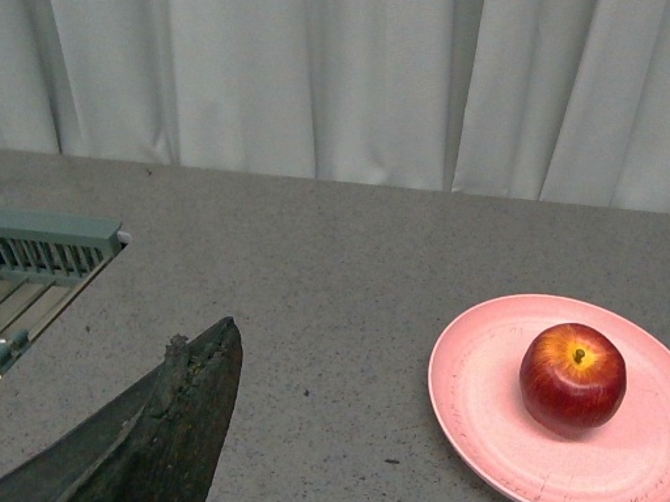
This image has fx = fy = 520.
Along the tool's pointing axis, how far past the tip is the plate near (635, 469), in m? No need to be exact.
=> ~0.17 metres.
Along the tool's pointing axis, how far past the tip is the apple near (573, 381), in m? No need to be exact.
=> ~0.20 metres.
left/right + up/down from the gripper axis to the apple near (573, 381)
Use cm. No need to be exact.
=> Right 11 centimetres / down 21 centimetres.
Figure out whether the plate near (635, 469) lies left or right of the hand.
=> Right.
